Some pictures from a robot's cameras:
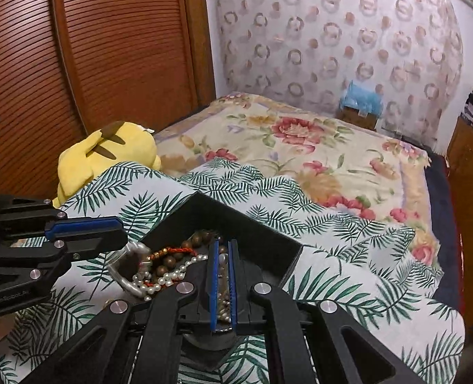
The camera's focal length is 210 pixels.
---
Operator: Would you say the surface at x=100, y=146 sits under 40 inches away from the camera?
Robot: Yep.
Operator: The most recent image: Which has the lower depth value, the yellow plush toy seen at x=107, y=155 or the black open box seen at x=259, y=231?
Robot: black open box
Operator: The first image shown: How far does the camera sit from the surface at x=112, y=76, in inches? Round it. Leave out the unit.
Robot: 28
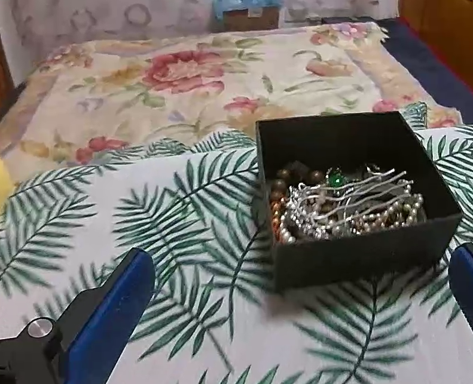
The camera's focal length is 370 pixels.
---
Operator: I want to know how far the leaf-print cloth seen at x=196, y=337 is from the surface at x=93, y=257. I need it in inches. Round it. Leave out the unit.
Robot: 4
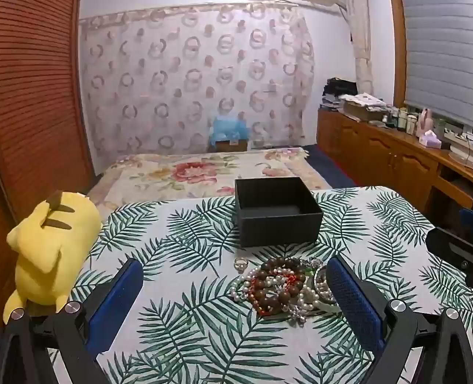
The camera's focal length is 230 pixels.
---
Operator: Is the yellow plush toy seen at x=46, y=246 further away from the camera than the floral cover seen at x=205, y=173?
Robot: Nope.
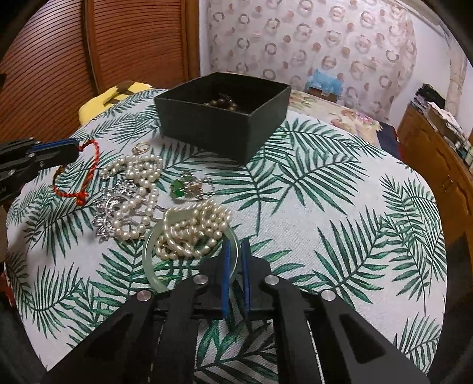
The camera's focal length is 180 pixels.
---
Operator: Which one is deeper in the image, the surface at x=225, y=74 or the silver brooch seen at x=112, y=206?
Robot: surface at x=225, y=74
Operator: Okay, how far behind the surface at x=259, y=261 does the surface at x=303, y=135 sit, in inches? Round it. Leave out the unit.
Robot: 5
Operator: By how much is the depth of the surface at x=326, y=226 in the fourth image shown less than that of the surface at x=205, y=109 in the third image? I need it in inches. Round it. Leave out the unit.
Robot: 77
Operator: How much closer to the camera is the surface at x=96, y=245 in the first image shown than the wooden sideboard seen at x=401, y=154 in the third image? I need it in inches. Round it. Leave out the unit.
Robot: 44
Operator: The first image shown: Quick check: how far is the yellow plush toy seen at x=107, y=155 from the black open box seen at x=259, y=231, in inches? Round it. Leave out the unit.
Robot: 23
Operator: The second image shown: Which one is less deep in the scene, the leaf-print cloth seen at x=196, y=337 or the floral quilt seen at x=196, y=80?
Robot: leaf-print cloth
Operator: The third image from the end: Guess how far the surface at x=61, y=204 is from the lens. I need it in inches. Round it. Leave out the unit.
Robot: 13
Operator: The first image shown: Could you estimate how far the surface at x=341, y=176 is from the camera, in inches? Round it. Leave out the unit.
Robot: 29
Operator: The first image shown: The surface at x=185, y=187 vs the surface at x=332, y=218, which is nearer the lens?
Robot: surface at x=185, y=187
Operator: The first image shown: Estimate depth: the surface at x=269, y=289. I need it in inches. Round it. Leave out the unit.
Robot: 3
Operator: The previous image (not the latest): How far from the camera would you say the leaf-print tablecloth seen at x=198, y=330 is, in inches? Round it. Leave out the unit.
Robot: 9
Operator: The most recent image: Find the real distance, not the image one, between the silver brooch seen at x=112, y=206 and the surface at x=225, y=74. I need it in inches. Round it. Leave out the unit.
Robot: 10
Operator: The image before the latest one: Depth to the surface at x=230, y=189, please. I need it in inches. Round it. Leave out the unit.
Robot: 43
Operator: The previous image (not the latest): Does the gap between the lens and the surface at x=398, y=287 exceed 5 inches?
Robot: Yep.
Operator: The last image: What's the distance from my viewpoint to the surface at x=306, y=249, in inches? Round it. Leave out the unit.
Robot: 5
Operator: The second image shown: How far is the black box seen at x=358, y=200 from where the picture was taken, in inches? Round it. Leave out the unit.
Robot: 11
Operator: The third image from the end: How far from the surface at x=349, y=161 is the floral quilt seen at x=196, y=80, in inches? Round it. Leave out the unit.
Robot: 33
